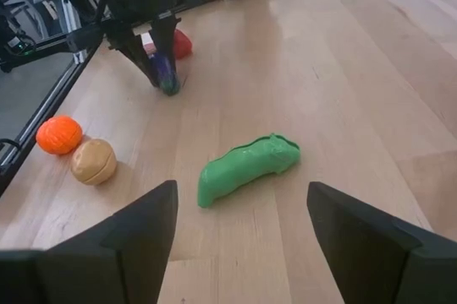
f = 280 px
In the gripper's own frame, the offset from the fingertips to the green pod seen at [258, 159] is 1.9 cm right, 2.9 cm down and 10.8 cm forward.
